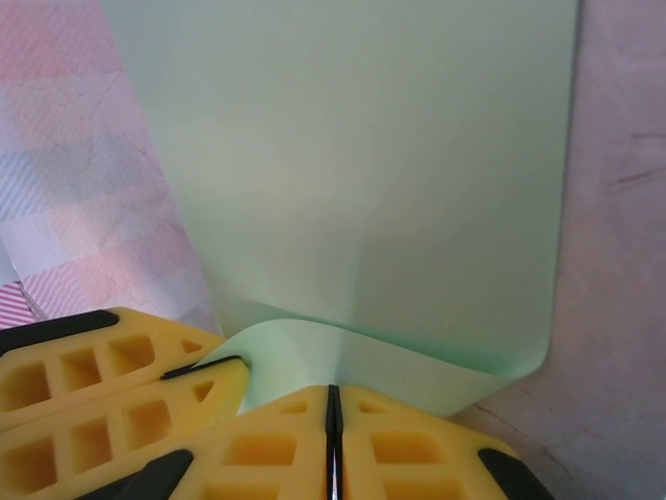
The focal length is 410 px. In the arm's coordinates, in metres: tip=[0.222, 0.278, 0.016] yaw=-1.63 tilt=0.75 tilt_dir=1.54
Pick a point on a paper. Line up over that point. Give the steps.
Paper: pixel (344, 156)
Spot straight below the gripper: (355, 388)
Gap right in the image ≈ -0.002 m
Gap up in the image ≈ 0.055 m
Image right, in the arm's axes = (cos(yaw), sin(yaw)) = (cos(-1.63), sin(-1.63)) = (-0.059, -0.998)
Image up, in the arm's axes = (-sin(yaw), cos(yaw)) = (0.998, -0.059)
Move = gap right × image right + gap up × image up = -0.002 × (-0.059, -0.998) + 0.055 × (0.998, -0.059) = (0.055, -0.001) m
Target = tip + move = (0.222, 0.278) + (0.055, -0.001) = (0.277, 0.277) m
Length of the move = √(0.055² + (-0.001)²) = 0.055 m
Lined up already (within 0.02 m)? 0.055 ≥ 0.02, so no
